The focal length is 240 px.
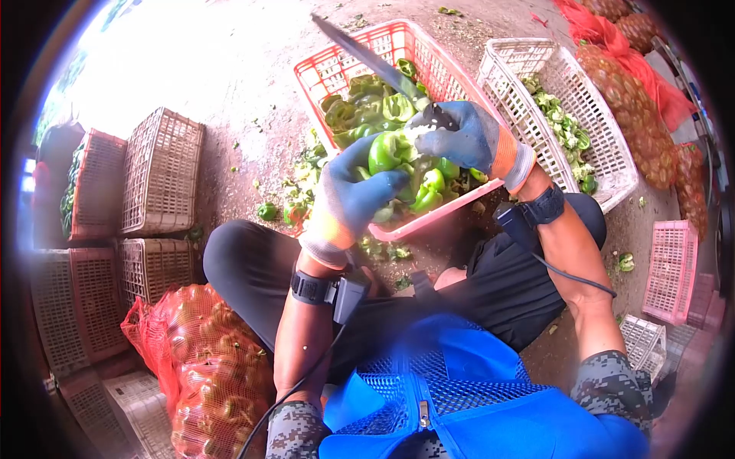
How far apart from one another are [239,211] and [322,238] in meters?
0.68

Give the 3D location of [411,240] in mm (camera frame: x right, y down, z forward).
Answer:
(106, -13, 696)

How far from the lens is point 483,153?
211 millimetres

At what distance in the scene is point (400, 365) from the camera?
1.095ft

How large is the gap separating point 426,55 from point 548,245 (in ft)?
1.80

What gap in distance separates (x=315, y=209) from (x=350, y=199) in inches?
1.90

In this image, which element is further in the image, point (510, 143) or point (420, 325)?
point (420, 325)

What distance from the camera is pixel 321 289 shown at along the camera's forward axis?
0.27 m

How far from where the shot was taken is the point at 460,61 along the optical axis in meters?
0.66

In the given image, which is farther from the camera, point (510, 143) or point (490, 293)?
point (490, 293)

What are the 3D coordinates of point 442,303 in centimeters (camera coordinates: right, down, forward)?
(10.8, 9.4, 36.1)

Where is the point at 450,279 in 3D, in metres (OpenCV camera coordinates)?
(0.192, 0.086, 0.579)

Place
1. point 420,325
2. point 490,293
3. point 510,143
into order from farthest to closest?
1. point 420,325
2. point 490,293
3. point 510,143

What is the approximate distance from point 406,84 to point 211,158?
0.81 metres

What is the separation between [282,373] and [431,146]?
34.9 centimetres

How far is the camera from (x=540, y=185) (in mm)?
215

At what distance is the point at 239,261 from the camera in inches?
11.34

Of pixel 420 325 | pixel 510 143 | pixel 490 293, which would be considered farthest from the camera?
pixel 420 325

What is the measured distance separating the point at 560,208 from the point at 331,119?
534 millimetres

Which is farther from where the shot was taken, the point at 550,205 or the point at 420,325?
the point at 420,325

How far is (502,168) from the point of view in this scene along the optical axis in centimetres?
21.9

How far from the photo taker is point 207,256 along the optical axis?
287 millimetres

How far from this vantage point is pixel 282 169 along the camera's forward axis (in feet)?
2.39
